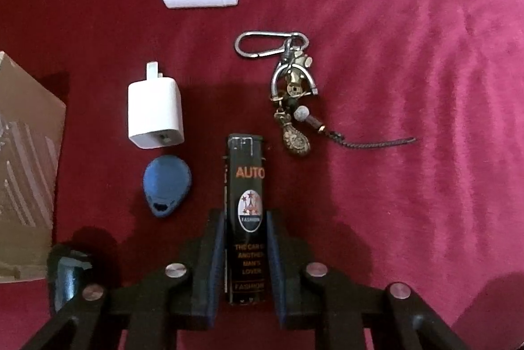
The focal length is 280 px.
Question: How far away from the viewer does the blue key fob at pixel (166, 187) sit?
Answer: It's about 13.9 cm away.

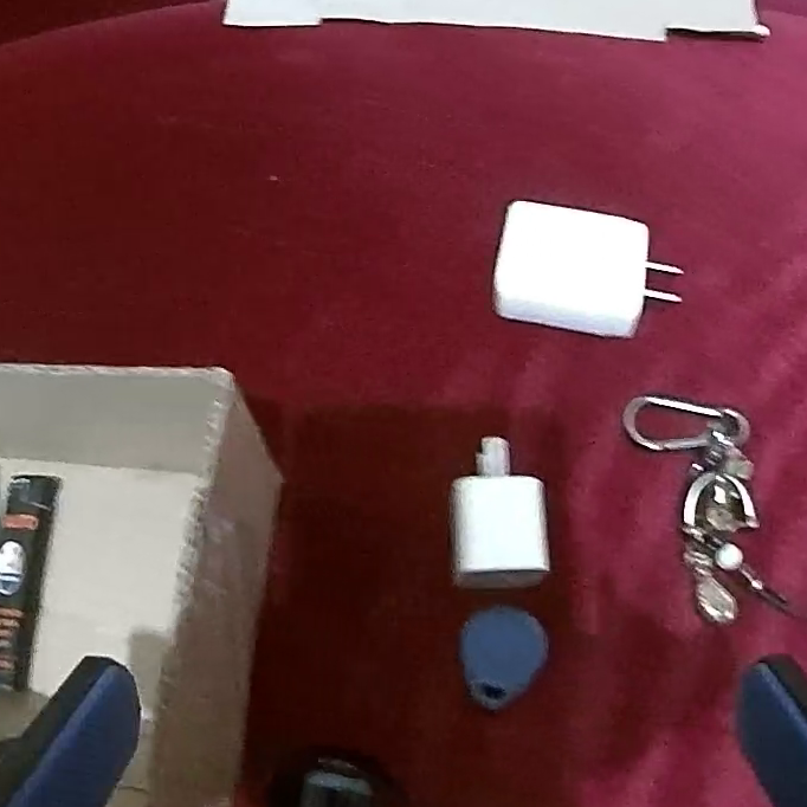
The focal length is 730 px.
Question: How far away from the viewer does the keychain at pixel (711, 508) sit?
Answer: It's about 23.8 cm away.

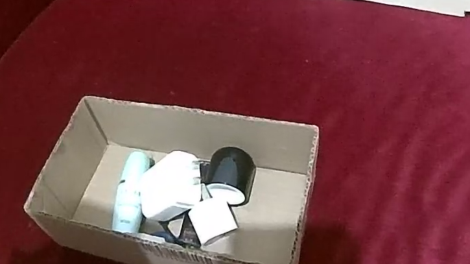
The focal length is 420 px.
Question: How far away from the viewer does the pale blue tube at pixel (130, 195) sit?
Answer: It's about 34.4 cm away.

